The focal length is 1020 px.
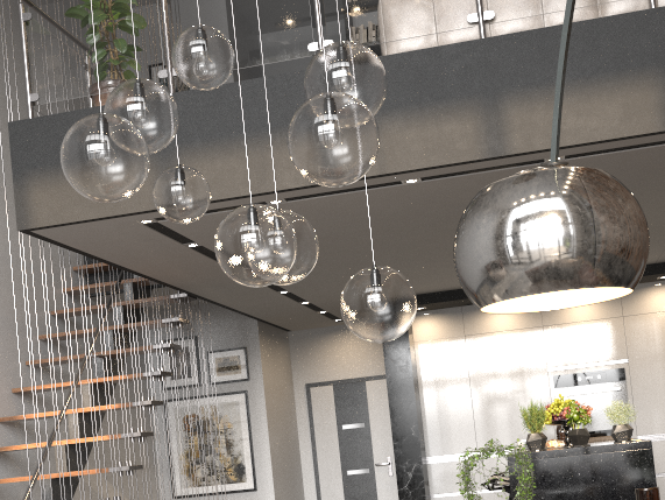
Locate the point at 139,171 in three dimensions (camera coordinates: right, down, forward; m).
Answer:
(-0.52, -0.20, 2.79)

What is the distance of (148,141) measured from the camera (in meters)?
3.07

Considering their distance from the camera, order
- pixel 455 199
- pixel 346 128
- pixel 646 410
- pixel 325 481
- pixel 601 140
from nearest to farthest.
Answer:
1. pixel 346 128
2. pixel 601 140
3. pixel 455 199
4. pixel 646 410
5. pixel 325 481

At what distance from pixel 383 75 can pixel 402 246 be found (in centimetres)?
419

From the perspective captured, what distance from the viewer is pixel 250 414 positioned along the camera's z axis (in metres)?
9.91

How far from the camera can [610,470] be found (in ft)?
20.5

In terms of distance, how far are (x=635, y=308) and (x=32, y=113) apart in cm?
590

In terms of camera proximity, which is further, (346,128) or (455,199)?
(455,199)

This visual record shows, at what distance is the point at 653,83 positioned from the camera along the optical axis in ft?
16.5

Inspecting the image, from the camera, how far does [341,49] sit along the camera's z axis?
2.94 meters

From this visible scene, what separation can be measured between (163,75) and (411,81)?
53.5 inches

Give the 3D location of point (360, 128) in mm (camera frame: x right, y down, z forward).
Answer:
(70, -295, 2597)

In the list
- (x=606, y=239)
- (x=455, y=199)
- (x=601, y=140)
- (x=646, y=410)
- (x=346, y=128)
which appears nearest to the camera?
(x=606, y=239)

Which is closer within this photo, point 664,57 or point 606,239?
point 606,239

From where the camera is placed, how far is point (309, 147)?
260 cm

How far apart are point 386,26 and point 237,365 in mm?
5232

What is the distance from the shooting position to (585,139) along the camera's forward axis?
5056 mm

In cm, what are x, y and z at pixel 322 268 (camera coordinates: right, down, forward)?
(-8, 14, 765)

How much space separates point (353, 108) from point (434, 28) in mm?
2929

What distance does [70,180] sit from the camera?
2.78 metres

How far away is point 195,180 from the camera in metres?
3.32

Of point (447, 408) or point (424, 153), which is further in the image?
point (447, 408)

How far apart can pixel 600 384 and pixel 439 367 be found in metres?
1.51
